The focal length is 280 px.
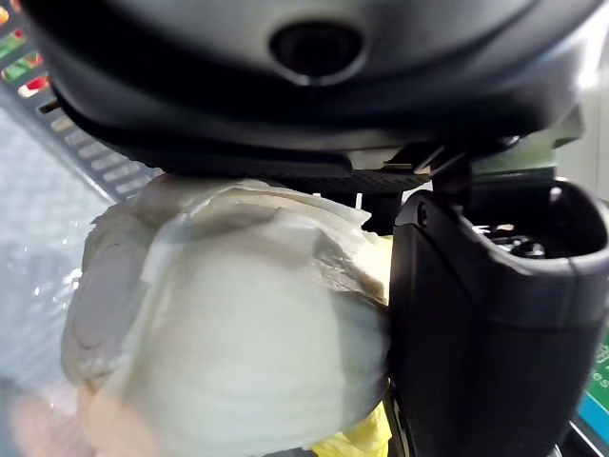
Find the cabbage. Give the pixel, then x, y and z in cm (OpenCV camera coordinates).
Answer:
[228,333], at (-2.0, 2.1, 6.6)

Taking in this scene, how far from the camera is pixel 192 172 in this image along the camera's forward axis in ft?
0.245

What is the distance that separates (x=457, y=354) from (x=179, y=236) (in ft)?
0.214

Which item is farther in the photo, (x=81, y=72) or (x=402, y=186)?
(x=402, y=186)

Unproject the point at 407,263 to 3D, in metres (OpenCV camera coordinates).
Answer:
(0.022, 0.005, 0.069)

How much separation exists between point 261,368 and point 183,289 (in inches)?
1.03

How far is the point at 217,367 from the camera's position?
6.4cm

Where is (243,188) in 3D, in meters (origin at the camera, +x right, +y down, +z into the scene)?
(-0.020, -0.015, 0.076)

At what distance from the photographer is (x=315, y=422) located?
7.3 cm

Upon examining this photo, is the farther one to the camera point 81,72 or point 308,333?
point 308,333

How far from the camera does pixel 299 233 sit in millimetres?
77

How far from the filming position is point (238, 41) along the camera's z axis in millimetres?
41

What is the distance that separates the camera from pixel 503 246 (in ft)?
0.160

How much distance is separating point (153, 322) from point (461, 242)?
6.8 centimetres

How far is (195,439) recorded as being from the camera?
0.211ft

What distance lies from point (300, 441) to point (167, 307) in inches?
1.84

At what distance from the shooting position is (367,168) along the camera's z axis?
6.7cm

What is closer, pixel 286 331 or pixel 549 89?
pixel 549 89
